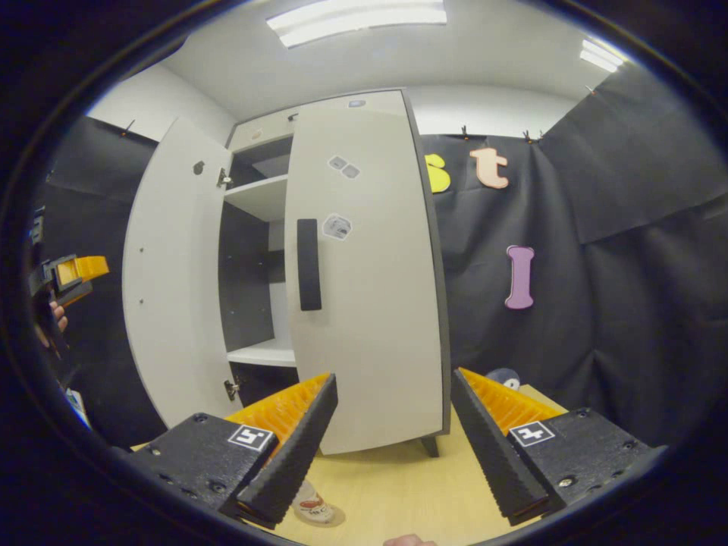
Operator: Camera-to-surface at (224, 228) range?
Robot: The depth of the surface at (224, 228) is 53.2 cm.
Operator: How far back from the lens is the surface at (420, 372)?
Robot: The distance from the camera to the surface at (420, 372) is 40.8 cm.
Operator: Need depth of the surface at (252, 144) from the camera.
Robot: In this image, the depth of the surface at (252, 144) is roughly 50.7 cm.
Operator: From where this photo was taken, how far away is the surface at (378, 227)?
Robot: The surface at (378, 227) lies at roughly 41.3 cm from the camera.
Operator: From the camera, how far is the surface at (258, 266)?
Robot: The distance between the lens and the surface at (258, 266) is 70.1 cm.
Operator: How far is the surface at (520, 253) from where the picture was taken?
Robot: Relative to the camera, the surface at (520, 253) sits at a depth of 85.9 cm.
